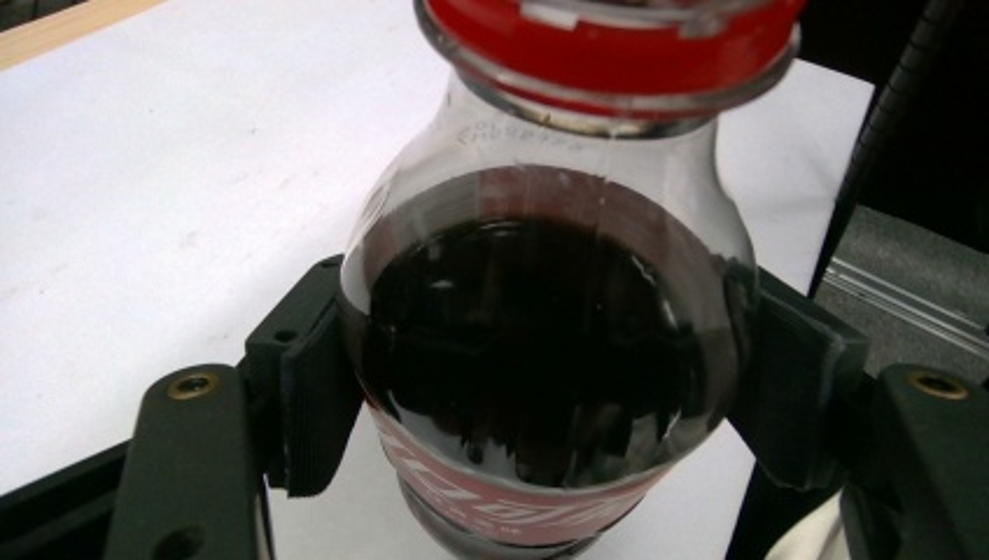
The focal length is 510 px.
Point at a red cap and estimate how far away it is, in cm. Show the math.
Location: (588, 54)
Edge pixels: (467, 47), (787, 47)
Size in pixels = 787 − 467 = 320 px
Actual size ≈ 3.4 cm
Depth = focal length × actual size ÷ size in pixels = 510 × 3.4 ÷ 320 = 5.4 cm
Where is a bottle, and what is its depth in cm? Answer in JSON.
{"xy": [546, 276], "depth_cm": 6.7}
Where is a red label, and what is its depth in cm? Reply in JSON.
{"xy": [539, 516], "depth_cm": 8.4}
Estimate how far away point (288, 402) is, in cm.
7.4
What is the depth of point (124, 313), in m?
0.225
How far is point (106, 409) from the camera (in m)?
0.199
